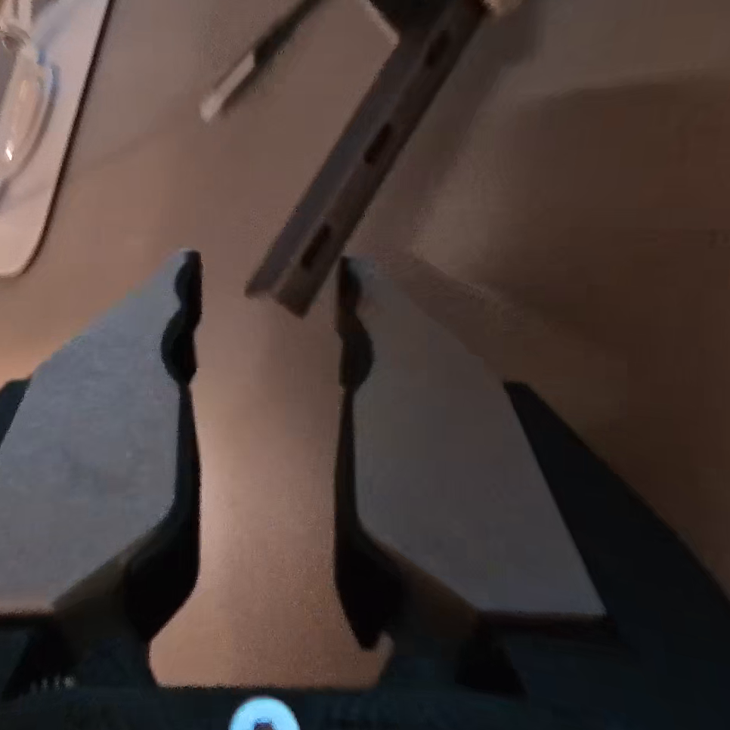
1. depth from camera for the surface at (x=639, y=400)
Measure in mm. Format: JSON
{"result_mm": 124}
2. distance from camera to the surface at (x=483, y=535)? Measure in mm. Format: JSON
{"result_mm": 76}
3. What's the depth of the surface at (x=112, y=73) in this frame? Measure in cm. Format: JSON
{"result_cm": 32.4}
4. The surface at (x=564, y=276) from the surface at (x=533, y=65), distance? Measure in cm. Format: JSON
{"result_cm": 5.7}
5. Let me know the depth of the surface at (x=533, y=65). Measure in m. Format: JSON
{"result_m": 0.153}
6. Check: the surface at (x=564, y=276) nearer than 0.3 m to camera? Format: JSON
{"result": true}
